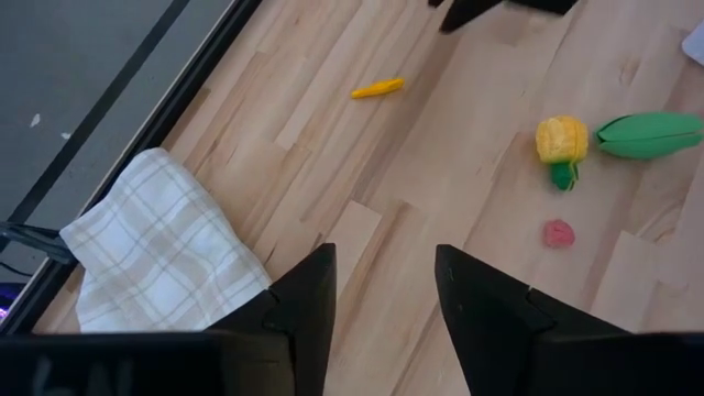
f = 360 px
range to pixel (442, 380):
0.4 metres
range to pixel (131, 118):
1.5 metres
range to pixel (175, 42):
1.5 metres
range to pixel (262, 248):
0.4 metres
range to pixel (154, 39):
1.6 metres
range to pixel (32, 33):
1.6 metres
